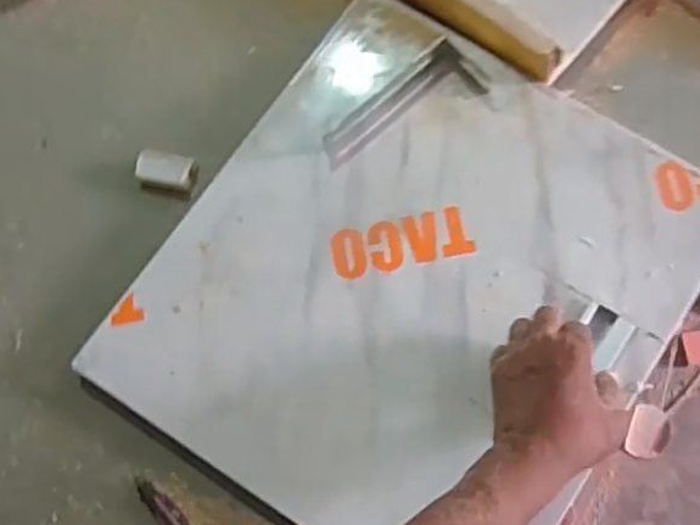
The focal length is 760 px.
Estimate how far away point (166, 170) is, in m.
0.652
